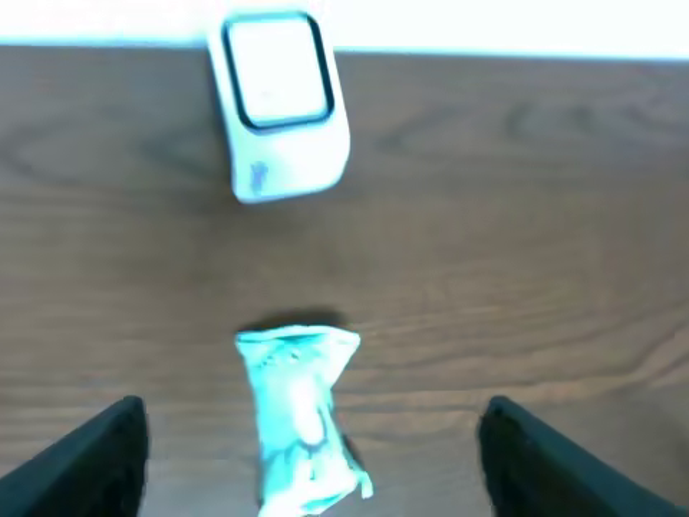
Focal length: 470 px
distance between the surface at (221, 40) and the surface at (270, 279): 170 millimeters
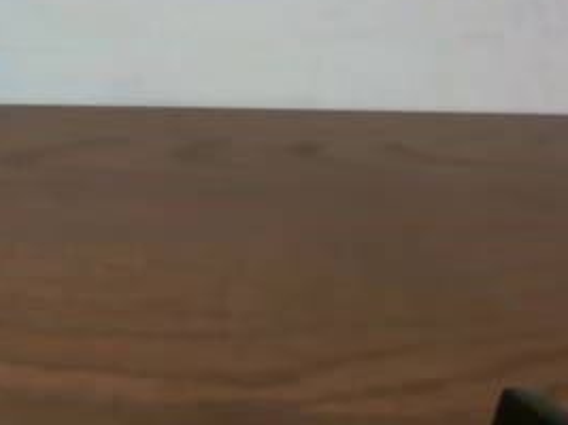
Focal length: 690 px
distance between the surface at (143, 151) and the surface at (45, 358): 233 millimeters
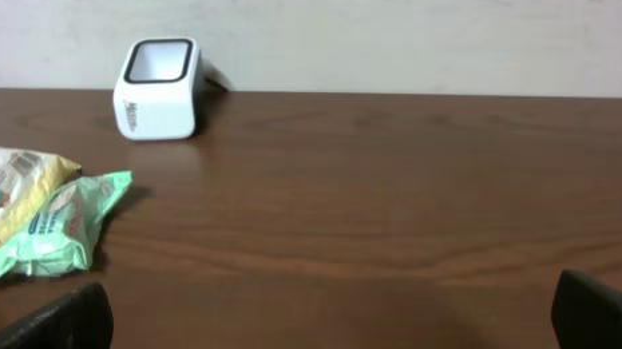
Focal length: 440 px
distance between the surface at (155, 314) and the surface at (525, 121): 455 millimeters
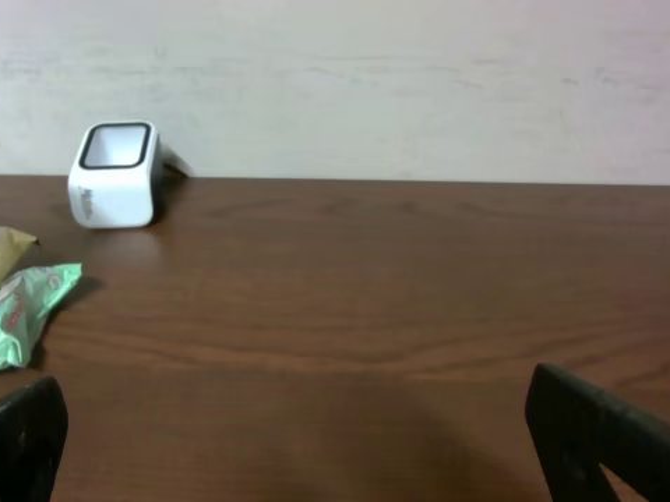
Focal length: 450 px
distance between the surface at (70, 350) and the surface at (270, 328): 152 millimeters
